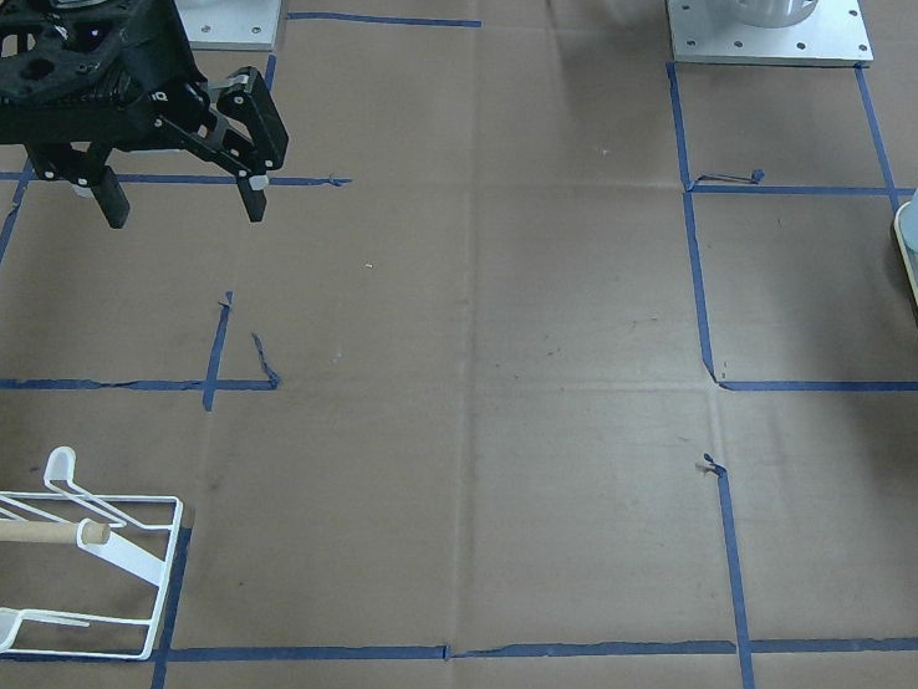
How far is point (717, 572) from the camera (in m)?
0.777
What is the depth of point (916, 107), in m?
1.057
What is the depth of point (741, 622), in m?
0.759
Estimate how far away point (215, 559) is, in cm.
76.4
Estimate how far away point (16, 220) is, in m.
0.920
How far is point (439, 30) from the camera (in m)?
1.086
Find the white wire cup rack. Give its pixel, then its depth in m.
(55, 568), 0.747 m
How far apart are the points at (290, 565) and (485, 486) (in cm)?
18.4
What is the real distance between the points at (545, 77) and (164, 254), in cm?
47.7
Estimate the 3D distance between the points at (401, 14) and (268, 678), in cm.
75.9
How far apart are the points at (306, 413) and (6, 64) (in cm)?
48.7
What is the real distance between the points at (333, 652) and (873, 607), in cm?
47.2
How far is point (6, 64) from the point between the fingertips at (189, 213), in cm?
18.2
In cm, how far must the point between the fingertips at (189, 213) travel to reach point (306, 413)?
31.0
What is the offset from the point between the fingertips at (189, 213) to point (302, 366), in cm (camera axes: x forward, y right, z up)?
27.8, 0.0, -13.8
